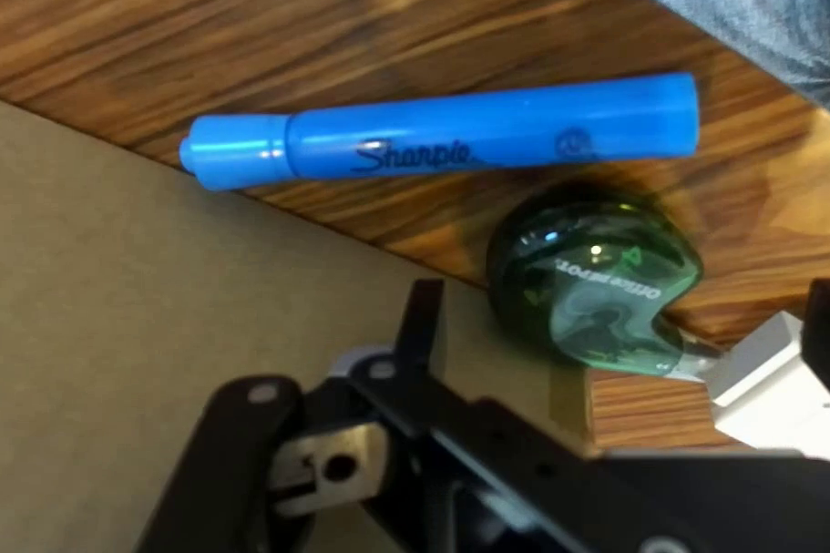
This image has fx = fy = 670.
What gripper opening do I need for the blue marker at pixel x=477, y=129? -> Approx. 1.7 centimeters.
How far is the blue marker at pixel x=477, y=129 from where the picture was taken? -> Approx. 14.8 centimeters.
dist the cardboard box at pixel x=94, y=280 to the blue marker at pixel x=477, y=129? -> Approx. 8.8 centimeters.
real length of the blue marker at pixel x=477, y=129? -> Approx. 12.0 centimeters.
